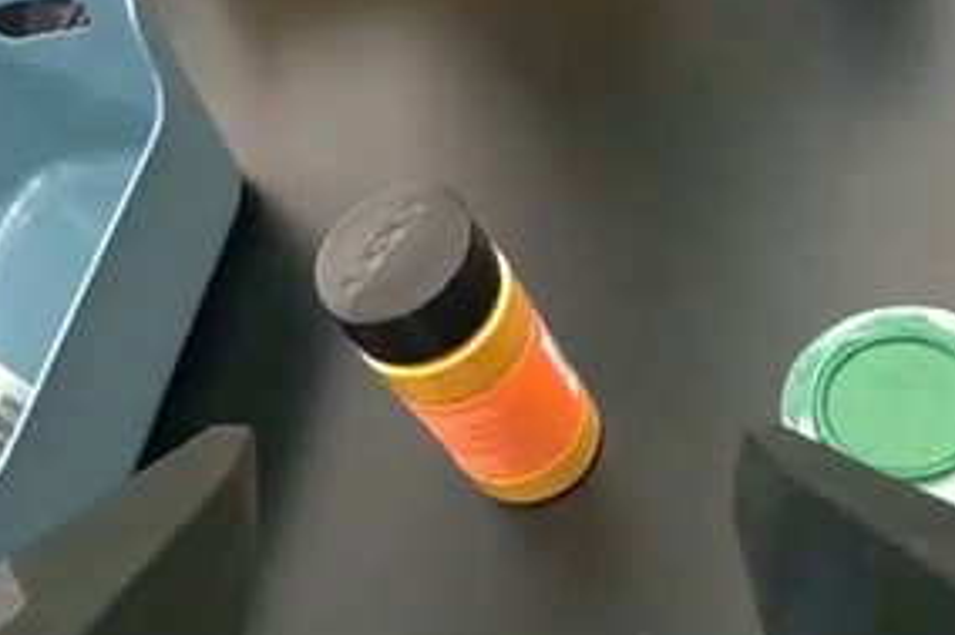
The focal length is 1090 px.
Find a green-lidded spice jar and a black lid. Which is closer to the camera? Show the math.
Green-lidded spice jar: at (909, 388), depth ≈ 20.5 cm
Black lid: at (408, 273), depth ≈ 27.3 cm
Depths: 20.5 < 27.3
Closer: green-lidded spice jar
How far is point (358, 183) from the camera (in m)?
0.466
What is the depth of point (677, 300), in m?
0.366
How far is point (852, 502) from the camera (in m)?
0.086
